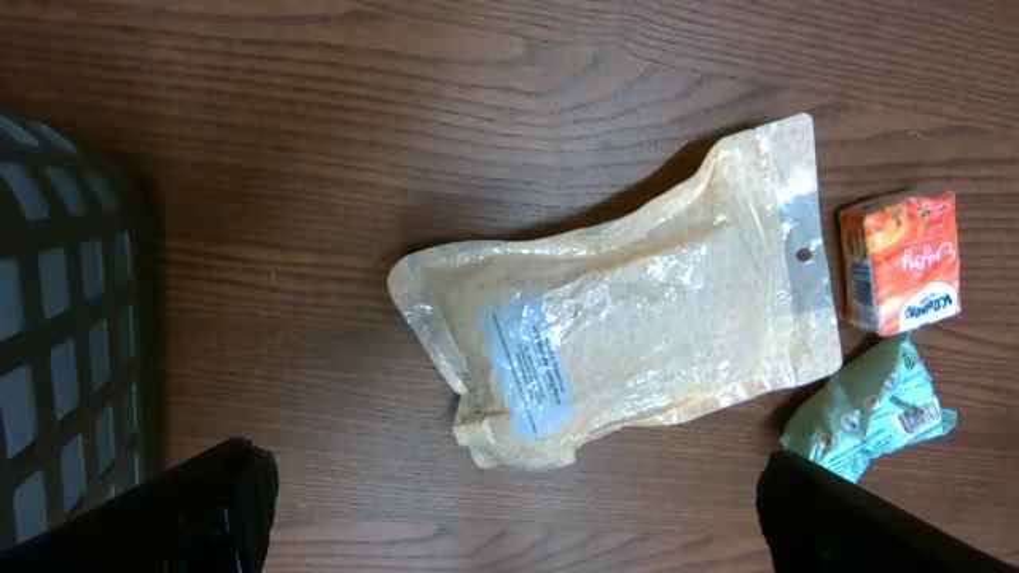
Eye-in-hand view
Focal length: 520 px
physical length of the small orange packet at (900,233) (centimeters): 7.8
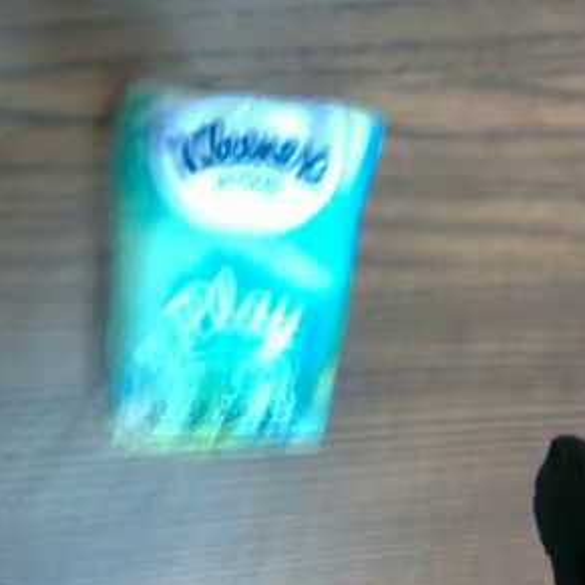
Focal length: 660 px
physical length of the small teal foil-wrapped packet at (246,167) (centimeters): 7.1
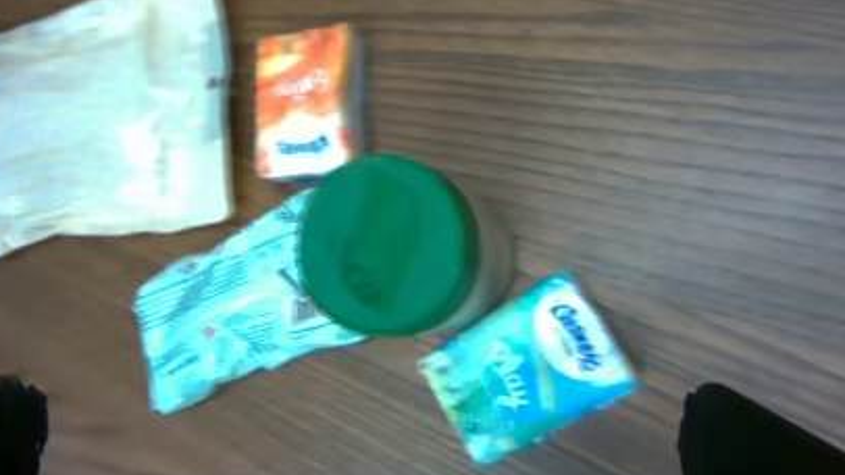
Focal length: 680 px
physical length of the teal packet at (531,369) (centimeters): 7.3
